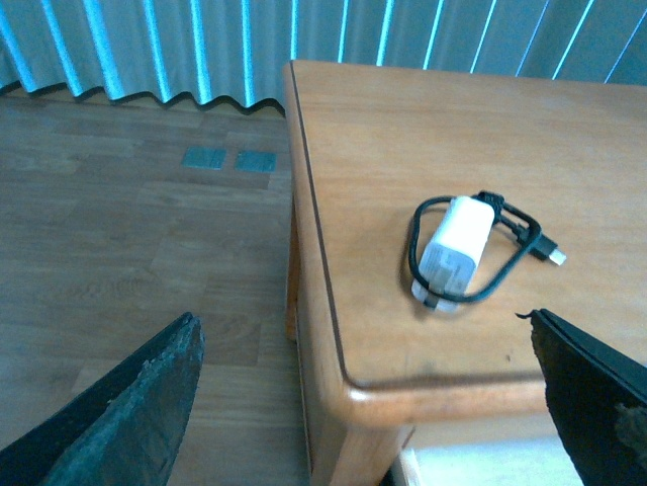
<question>I need to know which is nearer the camera, the spot at pixel <192, 91> or the spot at pixel <260, 175>.
(A) the spot at pixel <260, 175>
(B) the spot at pixel <192, 91></question>
<answer>(A)</answer>
<question>Give an estimate of the distance between the floor located at <122, 263> and the charger located at <457, 248>.
(A) 4.2 m
(B) 1.9 m
(C) 9.1 m
(D) 0.9 m</question>
<answer>(D)</answer>
<question>Could you figure out which of the charger located at <457, 248> and the spot at pixel <241, 20> is farther away?
(A) the charger located at <457, 248>
(B) the spot at pixel <241, 20></question>
<answer>(B)</answer>
<question>what is distance of the floor located at <122, 263> to the camera
(A) 2.0 m
(B) 4.4 m
(C) 0.4 m
(D) 0.9 m</question>
<answer>(D)</answer>
<question>Depth reading at the spot at pixel <18, 49>?
(A) 1.4 m
(B) 0.9 m</question>
<answer>(A)</answer>
<question>I'd like to know the distance between the spot at pixel <241, 20> and the spot at pixel <192, 91>.
(A) 0.6 m
(B) 0.2 m
(C) 1.2 m
(D) 0.3 m</question>
<answer>(D)</answer>
<question>what depth is the spot at pixel <435, 52> at
(A) 2.1 m
(B) 1.3 m</question>
<answer>(B)</answer>
